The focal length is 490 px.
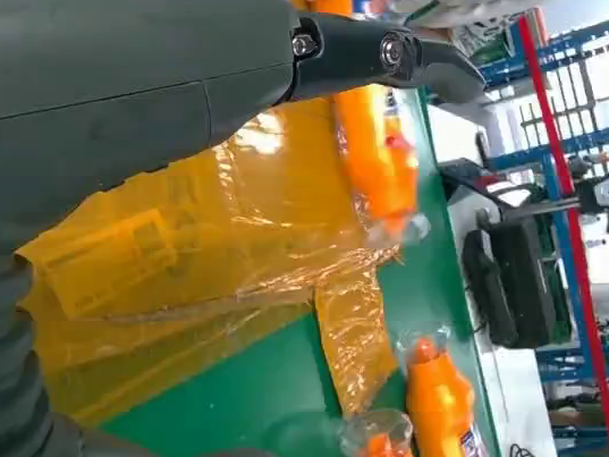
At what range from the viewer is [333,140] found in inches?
19.70

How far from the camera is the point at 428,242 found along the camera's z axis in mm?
673

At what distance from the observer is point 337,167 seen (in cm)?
49.5

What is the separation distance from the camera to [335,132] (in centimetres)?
50.6

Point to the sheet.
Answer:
(158, 259)
